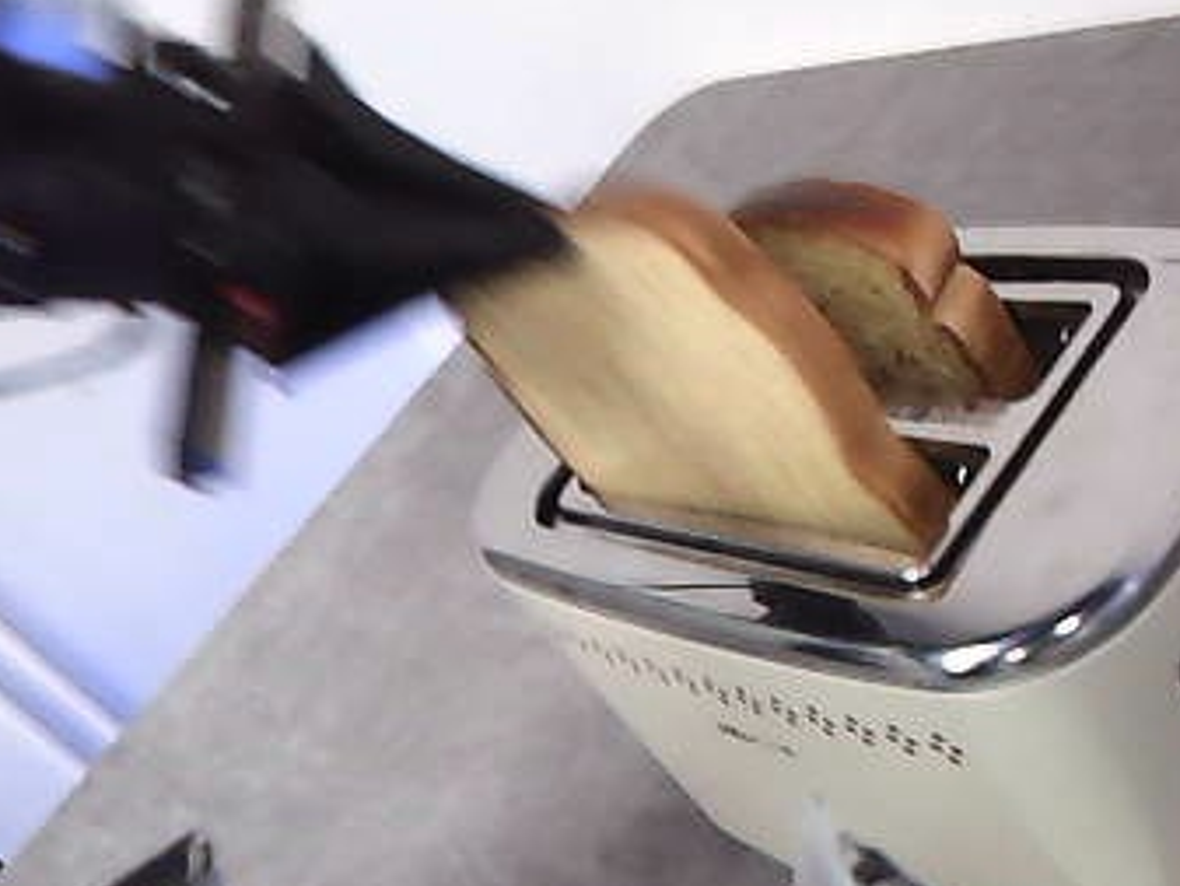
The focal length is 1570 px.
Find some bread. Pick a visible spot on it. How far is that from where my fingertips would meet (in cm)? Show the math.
Where the fingertips would meet: pixel (520, 874), depth ≈ 13.4 cm
Bread: pixel (926, 327), depth ≈ 43.9 cm
Forward = object depth - fingertip depth = 43.9 - 13.4 = 30.5 cm
Right of the fingertips ≈ 11.2 cm
Down from the fingertips ≈ -9.3 cm
Distance = √(forward² + right² + down²) = √(30.5² + 11.2² + (-9.3)²) = 33.8 cm
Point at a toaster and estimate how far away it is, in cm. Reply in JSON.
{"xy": [1143, 716], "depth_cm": 37.2}
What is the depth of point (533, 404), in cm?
46.6
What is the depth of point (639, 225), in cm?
39.7
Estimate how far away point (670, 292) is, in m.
0.41
